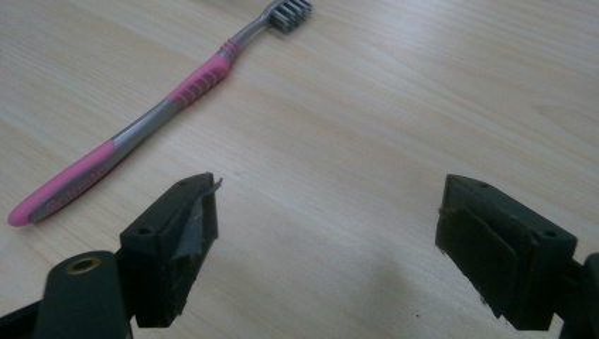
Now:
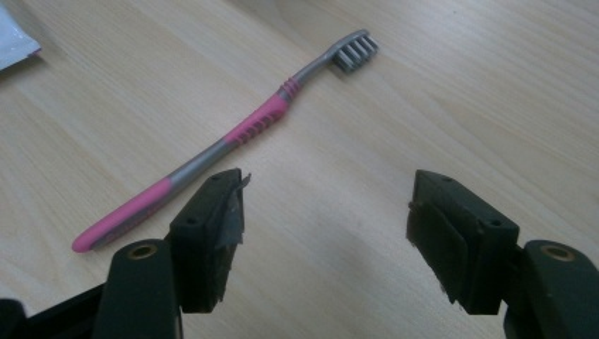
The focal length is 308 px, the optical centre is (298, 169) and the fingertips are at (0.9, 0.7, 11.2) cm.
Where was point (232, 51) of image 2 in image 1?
[172, 25]
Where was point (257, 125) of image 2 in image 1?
[200, 83]
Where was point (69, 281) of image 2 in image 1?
[10, 261]
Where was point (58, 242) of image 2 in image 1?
out of view
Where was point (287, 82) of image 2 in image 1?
[226, 43]
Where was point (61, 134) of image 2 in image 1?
out of view
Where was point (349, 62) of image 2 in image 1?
[285, 20]
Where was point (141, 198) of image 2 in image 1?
[81, 164]
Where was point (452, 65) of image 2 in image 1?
[388, 16]
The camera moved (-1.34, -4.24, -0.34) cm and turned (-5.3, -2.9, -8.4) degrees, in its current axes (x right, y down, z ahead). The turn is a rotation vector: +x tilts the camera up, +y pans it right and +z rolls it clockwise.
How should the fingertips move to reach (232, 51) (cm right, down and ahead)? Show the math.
Match in image 1: (172, 25)
Lens distortion: small
Corrected for the turn = (172, 25) rotated by (5.3, 2.9, 8.4) degrees = (209, -25)
Shift in y = -25 - 51 = -76 px
Pixels from centre = -25 - 169 = -194 px
Depth = (focal length * move down - pixels from centre * move ahead) / shift = (308 * (-4.24) - (-194) * (-0.34)) / (-76) = (-1305.92 - 65.96) / (-76) = -1371.88 / (-76) = 18.1 cm
Right of the camera = (x - centre x) * depth / focal length = (232 - 298) * 18.1 / 308 = -3.9 cm
Down from the camera = (y - centre y) * depth / focal length = (51 - 169) * 18.1 / 308 = -6.9 cm
From the fingertips = (right, down, depth) - fingertips = (-3.9, -6.9, 18.1) - (0.9, 0.7, 11.2) = (-4.8, -7.6, 6.9) cm
Between the fingers? no
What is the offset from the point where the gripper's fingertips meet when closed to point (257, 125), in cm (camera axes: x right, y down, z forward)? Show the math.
Match in image 1: (200, 83)
Lens distortion: small
Corrected for the turn = (200, 83) rotated by (5.3, 2.9, 8.4) degrees = (230, 40)
Shift in y = 40 - 125 = -85 px
Pixels from centre = 40 - 169 = -129 px
Depth = (focal length * move down - pixels from centre * move ahead) / shift = (308 * (-4.24) - (-129) * (-0.34)) / (-85) = (-1305.92 - 43.86) / (-85) = -1349.78 / (-85) = 15.9 cm
Right of the camera = (x - centre x) * depth / focal length = (257 - 298) * 15.9 / 308 = -2.1 cm
Down from the camera = (y - centre y) * depth / focal length = (125 - 169) * 15.9 / 308 = -2.3 cm
From the fingertips = (right, down, depth) - fingertips = (-2.1, -2.3, 15.9) - (0.9, 0.7, 11.2) = (-3.0, -3.0, 4.7) cm
Between the fingers? no
